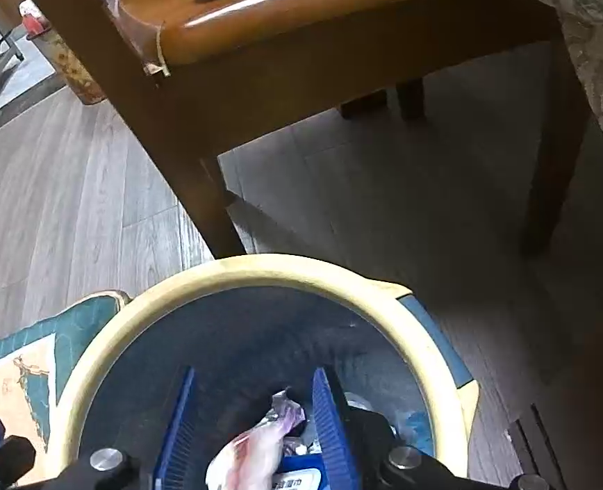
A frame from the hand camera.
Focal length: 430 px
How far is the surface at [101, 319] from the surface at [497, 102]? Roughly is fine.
744 mm
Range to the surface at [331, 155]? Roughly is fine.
722 mm
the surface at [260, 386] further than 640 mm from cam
no
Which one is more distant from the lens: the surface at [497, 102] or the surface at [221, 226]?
the surface at [497, 102]
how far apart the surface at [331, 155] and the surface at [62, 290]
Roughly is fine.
542 mm
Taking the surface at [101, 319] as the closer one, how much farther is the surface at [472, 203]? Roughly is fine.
259 mm
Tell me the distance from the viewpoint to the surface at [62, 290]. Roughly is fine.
691 mm
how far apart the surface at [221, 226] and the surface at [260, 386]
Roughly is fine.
174 mm
